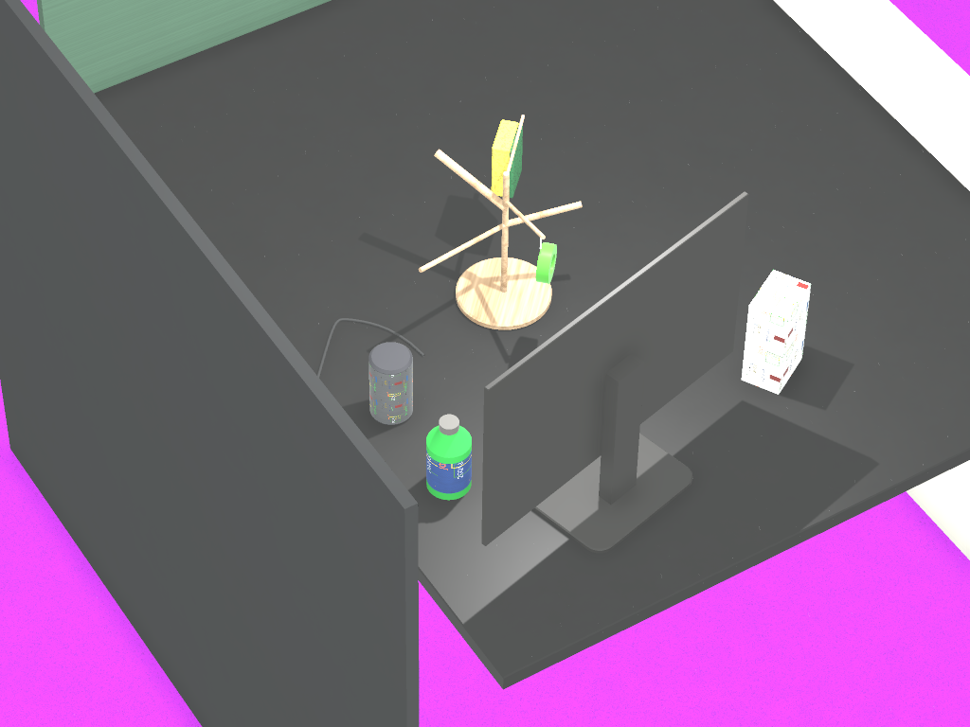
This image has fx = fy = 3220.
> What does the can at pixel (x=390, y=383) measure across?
6 centimeters
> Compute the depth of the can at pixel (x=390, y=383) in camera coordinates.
483 centimeters
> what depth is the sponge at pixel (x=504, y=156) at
494 centimeters
